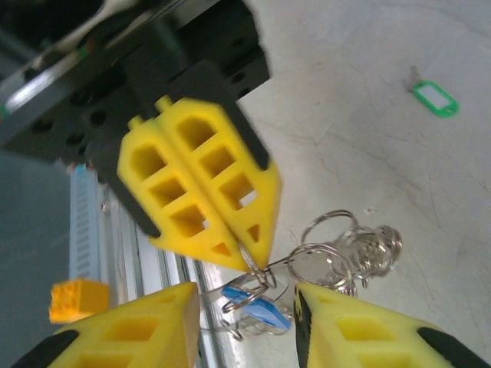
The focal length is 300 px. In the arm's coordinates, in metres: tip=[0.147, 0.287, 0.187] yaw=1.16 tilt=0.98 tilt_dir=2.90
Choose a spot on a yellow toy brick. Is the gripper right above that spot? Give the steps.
Yellow toy brick: pixel (77, 299)
Going straight down, the gripper lands at: (303, 329)
Gap right in the image ≈ -0.195 m
Gap up in the image ≈ 0.027 m
Image right, in the arm's axes = (cos(yaw), sin(yaw)) = (cos(1.16), sin(1.16)) = (0.399, 0.917)
Image up, in the arm's axes = (-sin(yaw), cos(yaw)) = (-0.917, 0.399)
Move = gap right × image right + gap up × image up = -0.195 × (0.399, 0.917) + 0.027 × (-0.917, 0.399) = (-0.103, -0.168) m
Target = tip + move = (0.147, 0.287) + (-0.103, -0.168) = (0.044, 0.119) m
Distance to move = √((-0.103)² + (-0.168)²) = 0.197 m
Lined up (within 0.02 m)? 0.197 ≥ 0.02, so no
